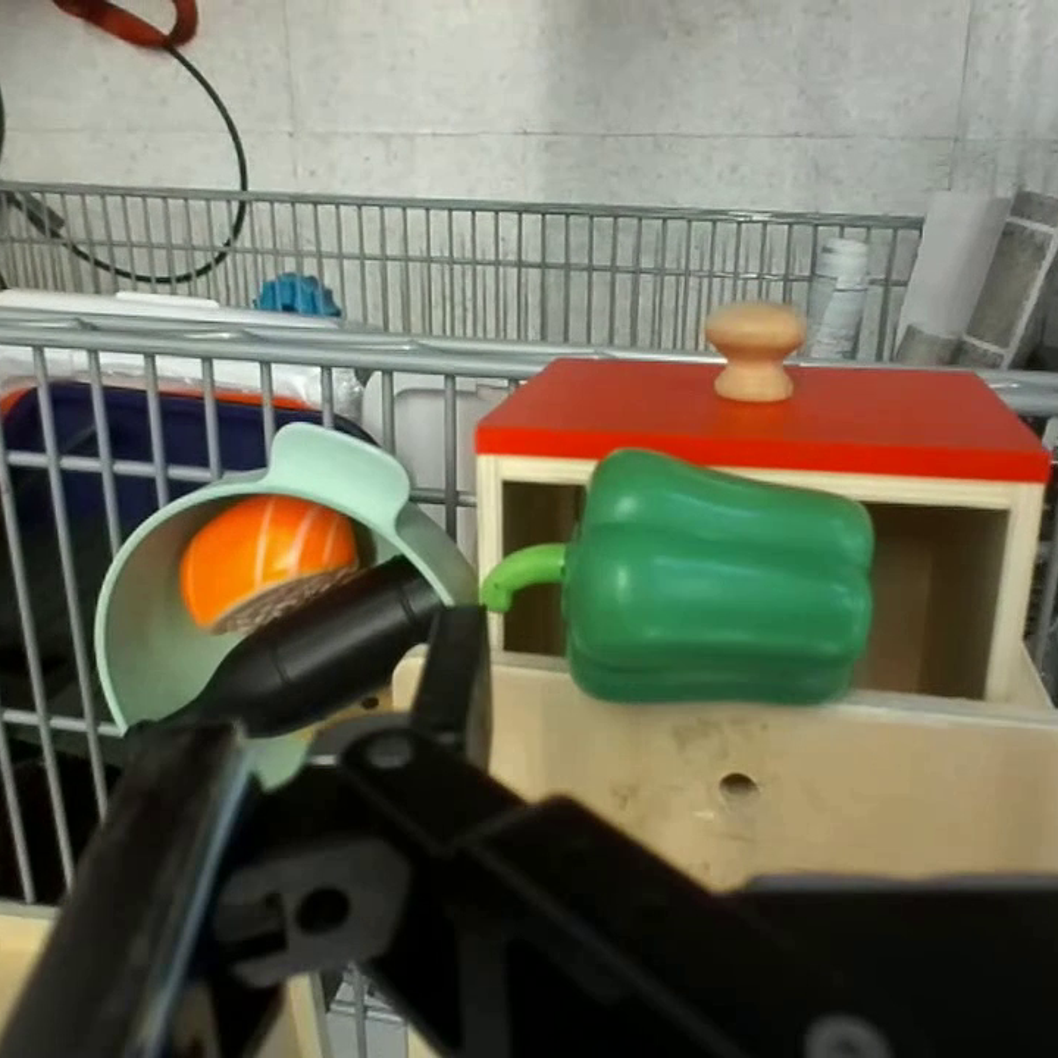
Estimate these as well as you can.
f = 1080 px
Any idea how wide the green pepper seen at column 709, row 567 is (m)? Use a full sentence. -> Measured across, the green pepper seen at column 709, row 567 comes to 0.045 metres.
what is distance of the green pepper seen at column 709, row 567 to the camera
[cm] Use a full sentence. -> The green pepper seen at column 709, row 567 lies at roughly 19.0 centimetres from the camera.
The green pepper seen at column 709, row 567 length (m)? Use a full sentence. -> Judging from the image, the green pepper seen at column 709, row 567 is about 0.067 metres long.
